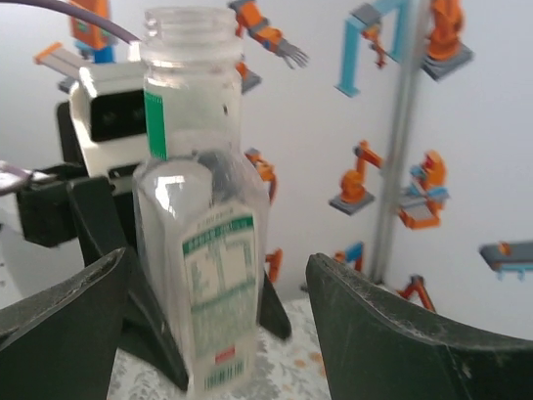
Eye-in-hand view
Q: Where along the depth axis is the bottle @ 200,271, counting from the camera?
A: About 17.2 cm.
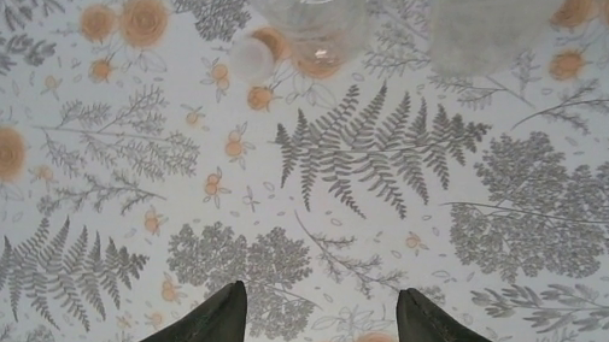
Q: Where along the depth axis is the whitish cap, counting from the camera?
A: About 36.1 cm.
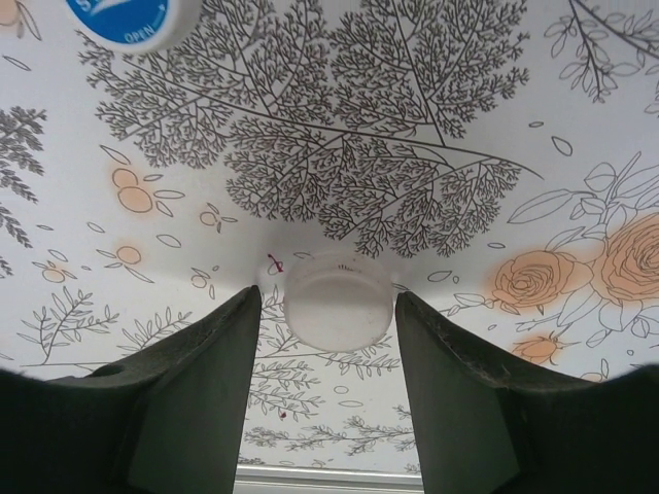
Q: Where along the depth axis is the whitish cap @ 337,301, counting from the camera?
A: About 13.8 cm.
